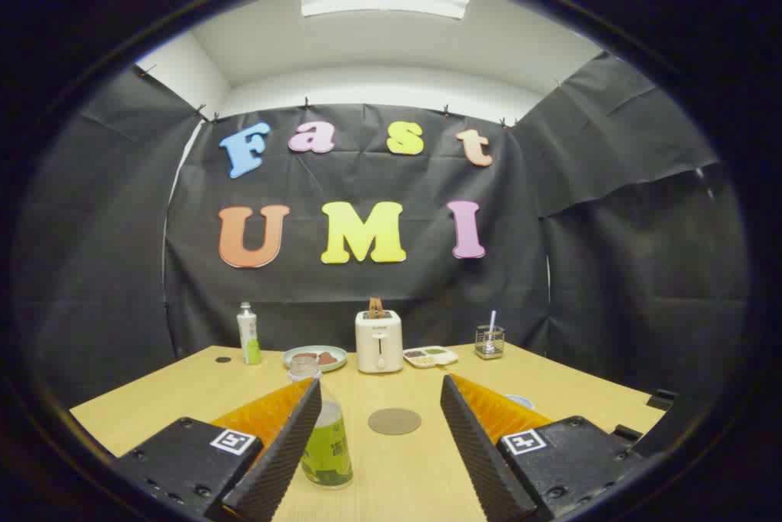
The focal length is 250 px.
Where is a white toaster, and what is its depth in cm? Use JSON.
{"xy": [378, 341], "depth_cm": 63.5}
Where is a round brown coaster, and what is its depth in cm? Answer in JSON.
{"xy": [394, 421], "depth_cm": 38.0}
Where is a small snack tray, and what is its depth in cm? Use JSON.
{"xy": [430, 356], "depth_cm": 72.8}
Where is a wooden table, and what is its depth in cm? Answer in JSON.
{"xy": [578, 389], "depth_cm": 38.5}
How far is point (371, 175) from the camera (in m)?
1.01
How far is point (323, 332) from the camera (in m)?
0.92
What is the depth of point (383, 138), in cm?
101.9
